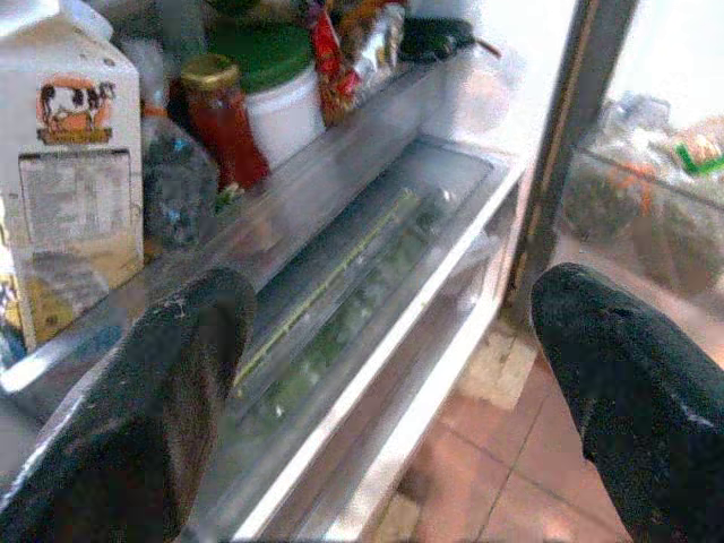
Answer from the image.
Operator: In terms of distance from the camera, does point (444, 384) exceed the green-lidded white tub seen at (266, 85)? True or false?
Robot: True
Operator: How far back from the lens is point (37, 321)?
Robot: It's 25.4 cm away.
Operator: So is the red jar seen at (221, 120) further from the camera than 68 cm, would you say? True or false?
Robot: False
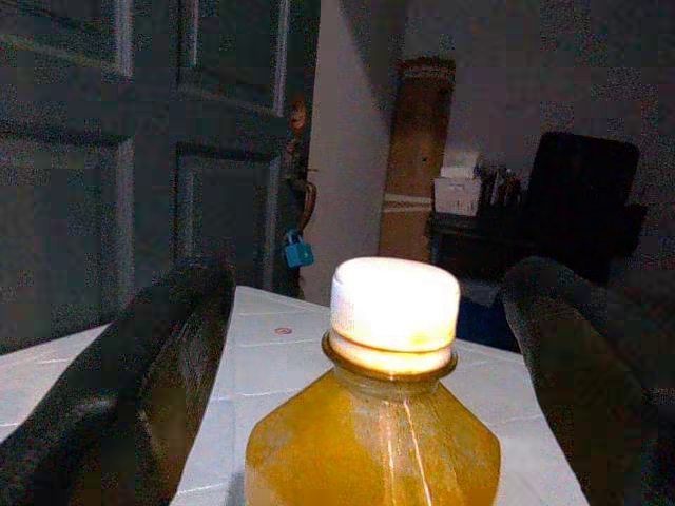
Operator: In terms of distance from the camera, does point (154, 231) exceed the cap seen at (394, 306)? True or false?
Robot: True
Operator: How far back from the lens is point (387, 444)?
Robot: It's 9.2 cm away.
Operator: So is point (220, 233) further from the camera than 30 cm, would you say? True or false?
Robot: True
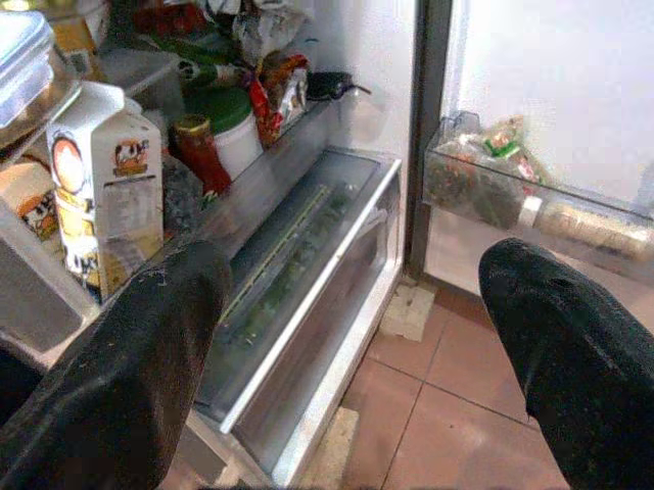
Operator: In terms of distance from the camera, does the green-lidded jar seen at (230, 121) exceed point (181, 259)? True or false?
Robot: True
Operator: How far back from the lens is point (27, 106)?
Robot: It's 31.6 cm away.
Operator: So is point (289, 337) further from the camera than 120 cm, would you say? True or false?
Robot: False
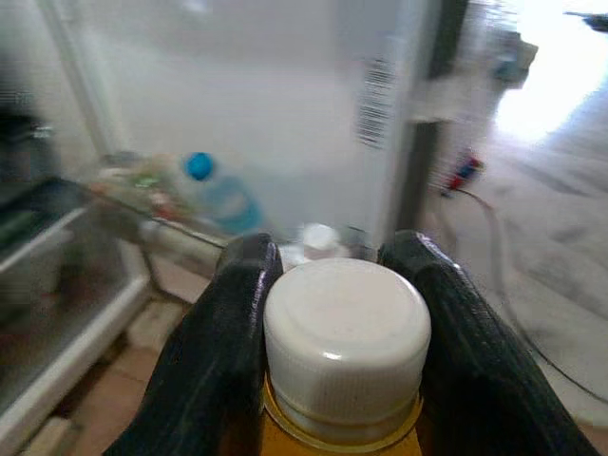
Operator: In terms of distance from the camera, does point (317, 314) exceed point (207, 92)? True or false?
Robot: False
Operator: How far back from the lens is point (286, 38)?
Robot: It's 39.0 cm away.
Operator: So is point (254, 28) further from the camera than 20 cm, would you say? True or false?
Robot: True
